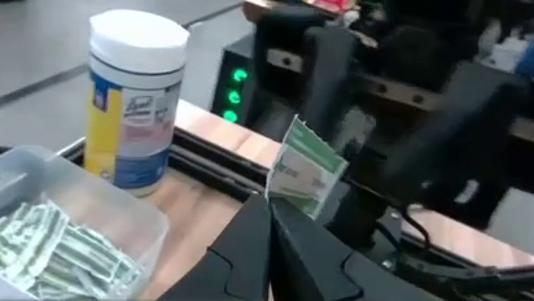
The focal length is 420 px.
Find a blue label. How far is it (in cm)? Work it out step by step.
Pixel: (141, 171)
Endpoints: (114, 175), (167, 166)
Apparent span = sqrt((167 - 114)**2 + (175 - 166)**2) = 54 px
Real span ~ 6.9 cm
Depth = focal length * real span / apparent span = 420 * 6.9 / 54 = 53.7 cm
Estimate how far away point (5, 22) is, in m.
2.87
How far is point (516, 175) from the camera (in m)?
0.21
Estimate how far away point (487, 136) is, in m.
0.19
